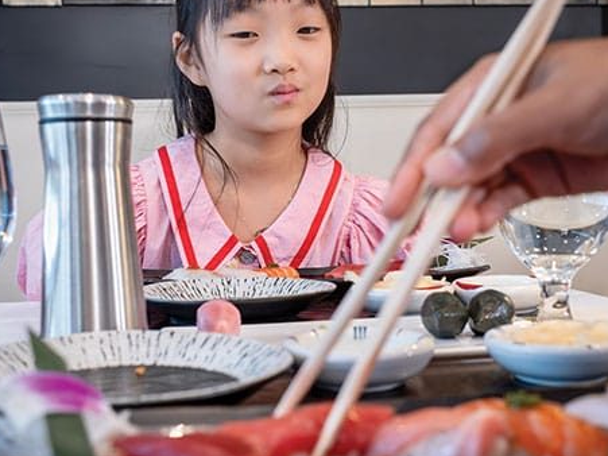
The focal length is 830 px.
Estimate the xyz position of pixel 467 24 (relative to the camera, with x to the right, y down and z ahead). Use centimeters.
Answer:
(59, -73, 297)

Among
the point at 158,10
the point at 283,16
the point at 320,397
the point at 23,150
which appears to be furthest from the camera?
the point at 158,10

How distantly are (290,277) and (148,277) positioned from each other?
263mm

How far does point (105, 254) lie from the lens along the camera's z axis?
0.82m

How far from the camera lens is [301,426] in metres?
0.44

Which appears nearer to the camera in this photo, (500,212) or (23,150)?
(500,212)

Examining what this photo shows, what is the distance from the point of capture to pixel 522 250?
1018mm

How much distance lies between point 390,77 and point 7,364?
2.49 meters

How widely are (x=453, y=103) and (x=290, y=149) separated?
1.46 meters

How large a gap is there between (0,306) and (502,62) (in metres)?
1.01

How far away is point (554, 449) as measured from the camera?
42 cm

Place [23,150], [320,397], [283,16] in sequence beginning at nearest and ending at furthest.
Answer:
[320,397] → [283,16] → [23,150]

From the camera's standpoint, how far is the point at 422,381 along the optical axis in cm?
69

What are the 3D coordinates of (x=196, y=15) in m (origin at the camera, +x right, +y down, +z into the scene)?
(-0.25, -0.49, 1.89)

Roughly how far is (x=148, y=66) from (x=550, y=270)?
2079 millimetres

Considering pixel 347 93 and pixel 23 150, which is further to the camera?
pixel 347 93

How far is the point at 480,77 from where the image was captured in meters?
0.59

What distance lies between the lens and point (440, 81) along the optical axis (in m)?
3.02

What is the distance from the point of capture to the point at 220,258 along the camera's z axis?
1.80 meters

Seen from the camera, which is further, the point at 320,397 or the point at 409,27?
the point at 409,27

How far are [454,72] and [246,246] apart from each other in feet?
4.73

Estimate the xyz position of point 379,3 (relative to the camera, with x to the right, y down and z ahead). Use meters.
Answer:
(0.26, -0.78, 2.88)

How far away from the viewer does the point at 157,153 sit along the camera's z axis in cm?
205
